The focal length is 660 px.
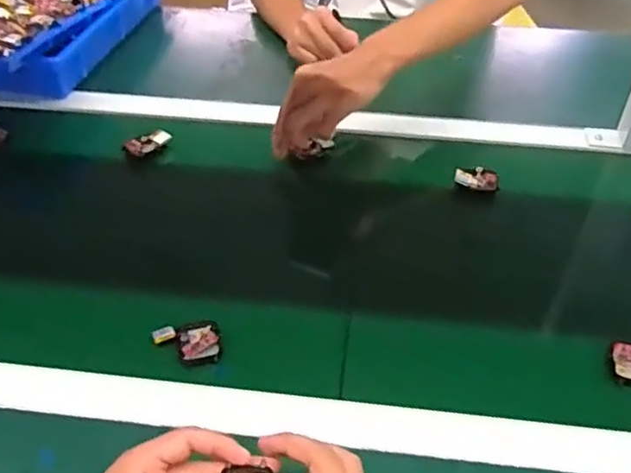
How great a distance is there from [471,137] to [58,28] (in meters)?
0.54

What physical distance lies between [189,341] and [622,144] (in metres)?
0.56

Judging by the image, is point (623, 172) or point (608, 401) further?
point (623, 172)

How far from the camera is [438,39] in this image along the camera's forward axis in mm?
749

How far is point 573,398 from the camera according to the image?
55.9cm

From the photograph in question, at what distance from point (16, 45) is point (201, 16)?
314 mm

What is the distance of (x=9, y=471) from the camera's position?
48.9cm

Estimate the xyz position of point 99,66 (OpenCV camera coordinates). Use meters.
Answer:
(-0.302, -0.238, 0.935)

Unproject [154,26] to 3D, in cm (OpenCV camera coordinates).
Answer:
(-25.1, -32.7, 103.7)

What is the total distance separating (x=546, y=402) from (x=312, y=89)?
389mm

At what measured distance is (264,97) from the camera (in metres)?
0.93

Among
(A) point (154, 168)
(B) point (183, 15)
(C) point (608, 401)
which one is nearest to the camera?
(C) point (608, 401)

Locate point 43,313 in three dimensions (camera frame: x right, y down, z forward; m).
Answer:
(-0.290, 0.083, 0.709)

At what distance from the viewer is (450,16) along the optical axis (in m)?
0.76

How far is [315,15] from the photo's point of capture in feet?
2.80

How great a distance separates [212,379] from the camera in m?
0.56

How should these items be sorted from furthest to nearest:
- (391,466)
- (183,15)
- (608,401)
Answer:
1. (183,15)
2. (608,401)
3. (391,466)

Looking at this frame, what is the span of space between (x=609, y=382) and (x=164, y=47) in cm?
79.4

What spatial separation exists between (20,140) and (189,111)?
272 millimetres

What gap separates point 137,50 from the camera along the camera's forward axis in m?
1.00

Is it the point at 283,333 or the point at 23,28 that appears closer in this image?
the point at 283,333

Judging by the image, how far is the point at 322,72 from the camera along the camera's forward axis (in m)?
0.70

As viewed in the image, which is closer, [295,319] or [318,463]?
[318,463]
